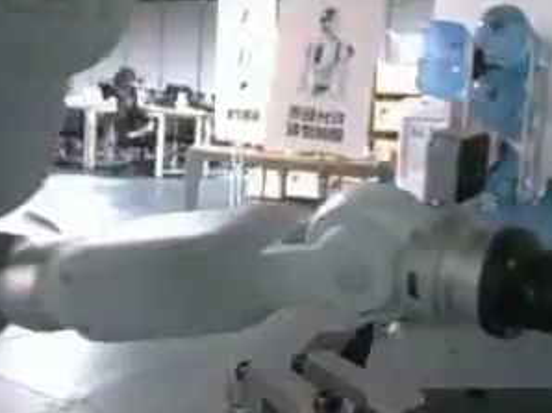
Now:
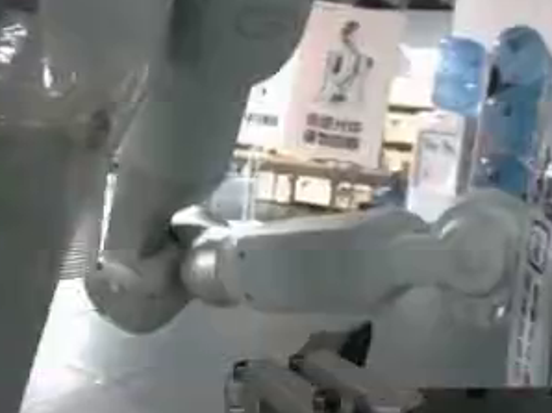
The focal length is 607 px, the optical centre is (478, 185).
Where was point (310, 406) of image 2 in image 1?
on the gripper
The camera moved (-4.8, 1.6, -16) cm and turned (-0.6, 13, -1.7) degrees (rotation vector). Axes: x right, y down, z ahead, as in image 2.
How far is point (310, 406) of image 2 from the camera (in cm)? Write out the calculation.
Same point in image 1: it moves with the camera, so can't triangulate
Depth ≈ 12.6 cm
